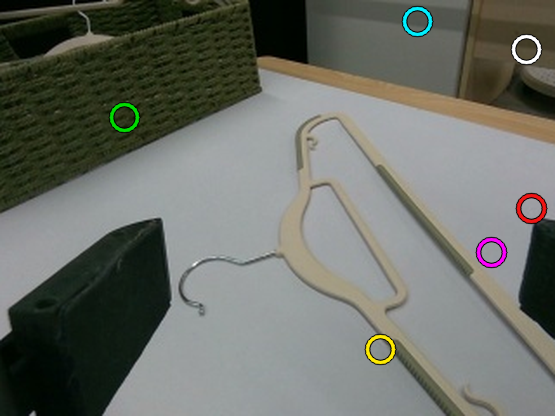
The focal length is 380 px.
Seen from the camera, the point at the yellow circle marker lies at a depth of 0.221 m.
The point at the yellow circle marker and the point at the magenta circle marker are 0.117 m apart.
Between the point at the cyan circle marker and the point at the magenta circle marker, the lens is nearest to the point at the magenta circle marker.
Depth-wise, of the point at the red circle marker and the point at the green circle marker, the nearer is the point at the red circle marker.
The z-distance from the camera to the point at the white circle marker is 1.205 m.
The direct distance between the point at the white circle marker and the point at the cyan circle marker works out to 0.397 m.
